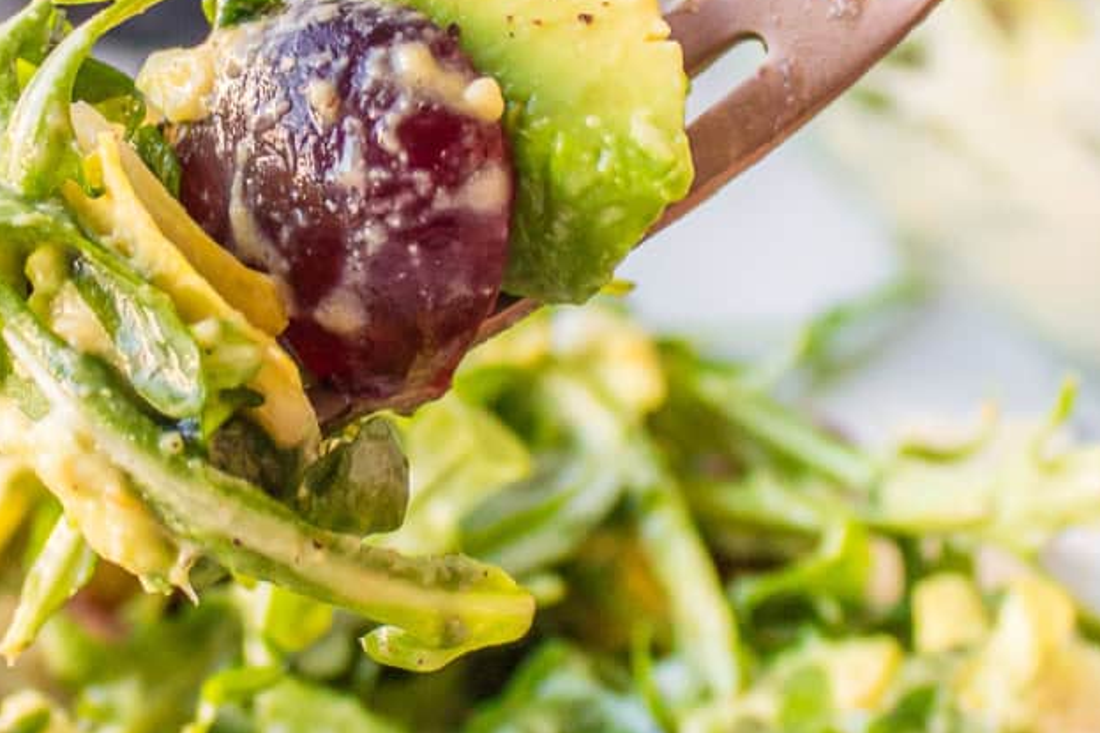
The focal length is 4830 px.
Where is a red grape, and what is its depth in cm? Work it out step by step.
Pixel: (359, 184)
Opposite edges: (292, 0), (429, 391)
Apparent size = √((429 - 292)² + (391 - 0)²) = 414 px
True size ≈ 2.8 cm
Distance = focal length · true size / apparent size = 4830 · 2.8 / 414 = 32.7 cm
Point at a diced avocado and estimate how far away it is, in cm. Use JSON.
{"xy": [542, 69], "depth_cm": 33.2}
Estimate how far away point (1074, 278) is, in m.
0.50
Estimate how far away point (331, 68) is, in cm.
32.2
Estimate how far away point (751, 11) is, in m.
0.35
